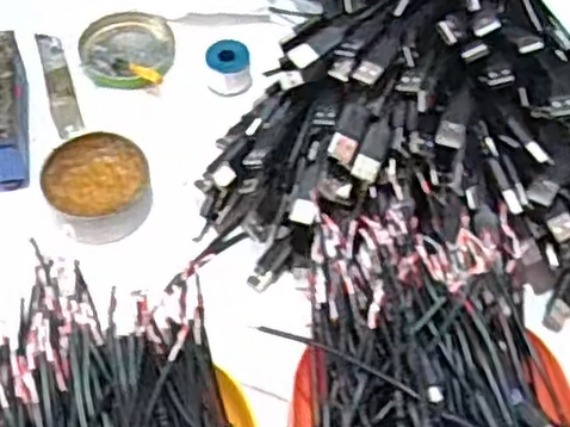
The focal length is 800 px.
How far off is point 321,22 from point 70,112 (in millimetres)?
177

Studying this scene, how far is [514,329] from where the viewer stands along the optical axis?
403 millimetres

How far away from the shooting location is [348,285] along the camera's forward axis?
15.69 inches

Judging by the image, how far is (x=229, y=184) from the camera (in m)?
0.468

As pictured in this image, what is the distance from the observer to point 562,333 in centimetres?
45.1

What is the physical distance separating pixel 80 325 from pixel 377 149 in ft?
0.583

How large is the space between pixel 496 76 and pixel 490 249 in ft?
0.292

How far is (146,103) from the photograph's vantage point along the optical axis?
53.0 cm

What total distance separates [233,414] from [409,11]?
241mm

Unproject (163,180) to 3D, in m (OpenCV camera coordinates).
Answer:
(-0.075, -0.020, 0.497)

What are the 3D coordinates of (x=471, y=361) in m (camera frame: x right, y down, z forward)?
(0.085, 0.067, 0.371)

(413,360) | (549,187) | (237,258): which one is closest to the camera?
(413,360)

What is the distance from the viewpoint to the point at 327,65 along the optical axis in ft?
1.521

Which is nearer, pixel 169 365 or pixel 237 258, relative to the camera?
pixel 169 365

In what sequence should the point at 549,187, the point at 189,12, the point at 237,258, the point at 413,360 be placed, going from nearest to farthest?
1. the point at 413,360
2. the point at 549,187
3. the point at 237,258
4. the point at 189,12

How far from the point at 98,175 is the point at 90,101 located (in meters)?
0.076

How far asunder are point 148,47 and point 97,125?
73mm

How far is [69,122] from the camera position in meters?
0.521

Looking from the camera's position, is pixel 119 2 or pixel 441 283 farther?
pixel 119 2

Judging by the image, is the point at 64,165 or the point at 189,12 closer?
the point at 64,165

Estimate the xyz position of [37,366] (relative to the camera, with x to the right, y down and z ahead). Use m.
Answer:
(-0.113, 0.070, 0.365)

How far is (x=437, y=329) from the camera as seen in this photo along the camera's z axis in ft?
1.242

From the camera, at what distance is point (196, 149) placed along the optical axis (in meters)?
0.510
